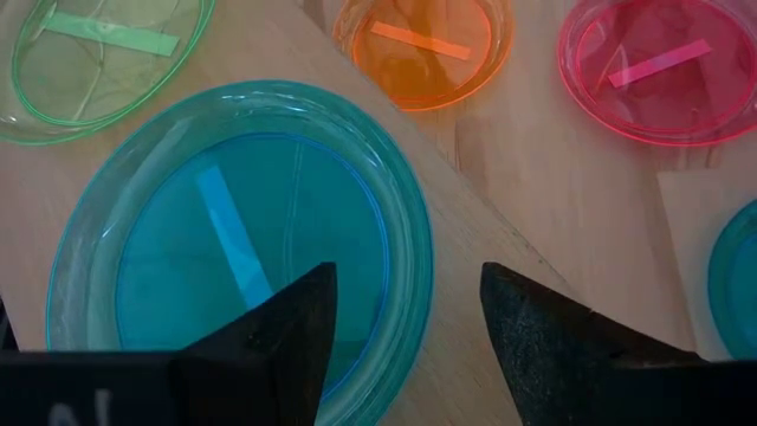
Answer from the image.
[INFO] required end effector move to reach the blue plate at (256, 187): 6.4 cm to the left; 1.1 cm up; 6.1 cm forward.
